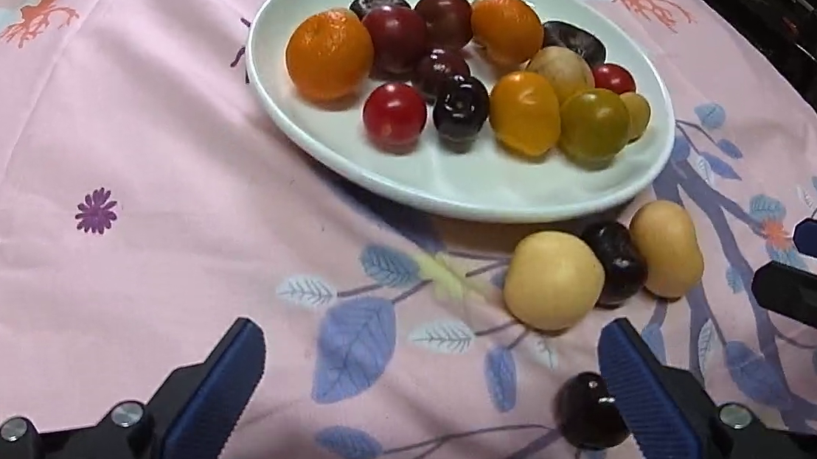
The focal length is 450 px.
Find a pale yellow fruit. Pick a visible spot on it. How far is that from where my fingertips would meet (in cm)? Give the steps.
Where the fingertips would meet: at (429, 314), depth ≈ 13.1 cm
Pale yellow fruit: at (554, 279), depth ≈ 15.9 cm
Forward = object depth - fingertip depth = 15.9 - 13.1 = 2.8 cm
Right of the fingertips ≈ 4.6 cm
Down from the fingertips ≈ -0.5 cm
Straight-line distance = √(forward² + right² + down²) = √(2.8² + 4.6² + (-0.5)²) = 5.4 cm
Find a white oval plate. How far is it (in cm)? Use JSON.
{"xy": [485, 183], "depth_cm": 21.9}
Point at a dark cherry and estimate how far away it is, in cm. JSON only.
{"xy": [587, 415], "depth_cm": 14.1}
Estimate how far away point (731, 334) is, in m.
0.187
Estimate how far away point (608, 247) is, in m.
0.179
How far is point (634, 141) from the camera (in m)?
0.247
